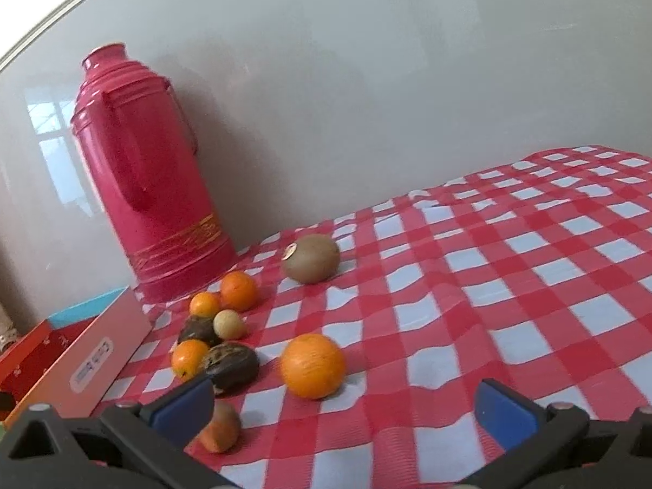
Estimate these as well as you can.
Query: If your gaze crosses the photo side to side and lands on the loose orange fruit at (313, 365) earlier than the checked worktop at (573, 271), which edge is it heading toward, right or left?
[A] left
[B] right
Result: [B] right
Query: Suppose the red flask at (151, 189) is rotated so it points at the kiwi at (312, 259). Does it then point right or left in the camera's view?
[A] right
[B] left
Result: [A] right
Query: With one ping from a sonar on the camera, would it pick up the echo off the red flask at (151, 189) before the one off the checked worktop at (573, 271)?
[A] no
[B] yes
Result: [A] no
Query: If the two vertical halves of the frame changed places, would the red flask at (151, 189) be found to the right of the centre line?
[A] no
[B] yes
Result: [B] yes
Query: Would the checked worktop at (573, 271) sit on the right once the photo is rotated through 180 degrees?
[A] no
[B] yes
Result: [A] no
Query: If the red flask at (151, 189) and the checked worktop at (573, 271) swapped places, would the red flask at (151, 189) look smaller to the camera afterward?
[A] yes
[B] no
Result: [B] no
